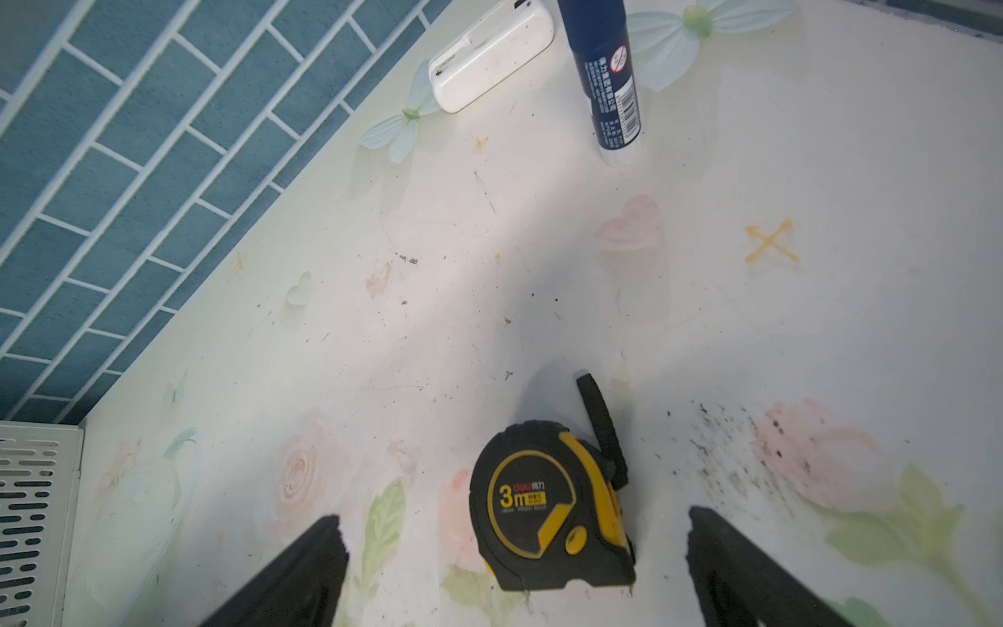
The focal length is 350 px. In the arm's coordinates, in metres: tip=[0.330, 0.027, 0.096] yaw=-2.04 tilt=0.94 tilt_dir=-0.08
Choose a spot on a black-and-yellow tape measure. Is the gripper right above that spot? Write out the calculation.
Black-and-yellow tape measure: pixel (542, 504)
Going straight down, the gripper lands at: (572, 510)
Gap right in the image ~ -0.012 m
Gap up in the image ~ 0.002 m
Image right, in the arm's axes = (cos(yaw), sin(yaw)) = (cos(-2.04), sin(-2.04)) = (-0.452, -0.892)
Image up, in the arm's axes = (-sin(yaw), cos(yaw)) = (0.892, -0.452)
Move = gap right * image right + gap up * image up = -0.012 * (-0.452, -0.892) + 0.002 * (0.892, -0.452) = (0.007, 0.010) m
Goal = tip + move = (0.330, 0.027) + (0.007, 0.010) = (0.337, 0.037) m
Length of the move = sqrt(0.007**2 + 0.010**2) = 0.012 m
Lined up (within 0.02 m)? 0.012 < 0.02, so yes
